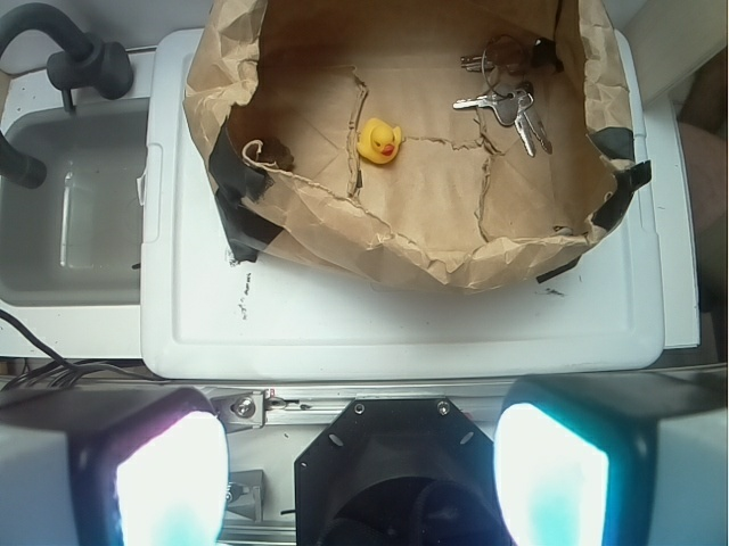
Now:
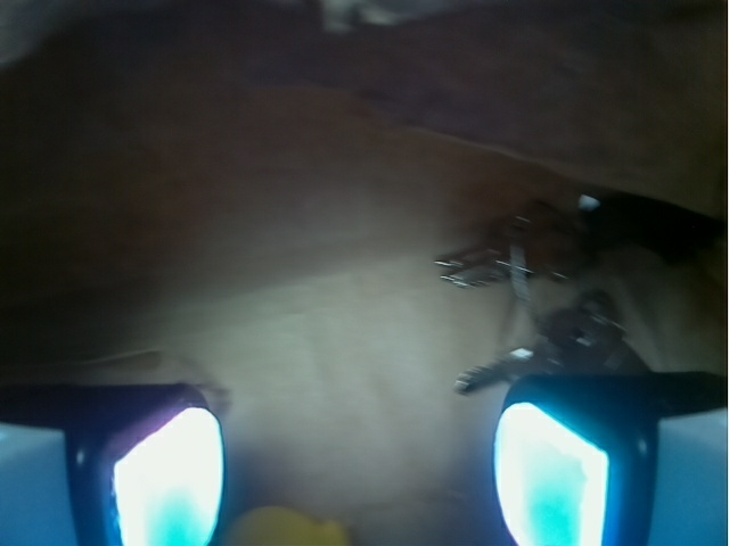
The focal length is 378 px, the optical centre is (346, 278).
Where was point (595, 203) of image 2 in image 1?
[538, 41]
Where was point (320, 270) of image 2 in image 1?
[410, 52]
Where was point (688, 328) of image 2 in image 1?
[562, 102]
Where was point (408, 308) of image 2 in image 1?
[443, 74]
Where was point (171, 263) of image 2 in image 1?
[355, 38]
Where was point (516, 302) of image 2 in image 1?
[490, 80]
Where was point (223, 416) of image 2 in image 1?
[365, 99]
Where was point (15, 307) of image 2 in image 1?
[295, 46]
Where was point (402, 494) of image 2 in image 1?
[423, 136]
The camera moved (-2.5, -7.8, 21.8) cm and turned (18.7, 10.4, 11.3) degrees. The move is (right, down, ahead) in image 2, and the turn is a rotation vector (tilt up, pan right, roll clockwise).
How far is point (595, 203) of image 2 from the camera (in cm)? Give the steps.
In image 1: (538, 41)
Lens distortion: too large to triangulate
Depth by eye ~ 13.0 cm
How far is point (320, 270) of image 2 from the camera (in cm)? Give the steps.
In image 1: (410, 52)
Lens distortion: too large to triangulate
Depth by eye ~ 12.6 cm
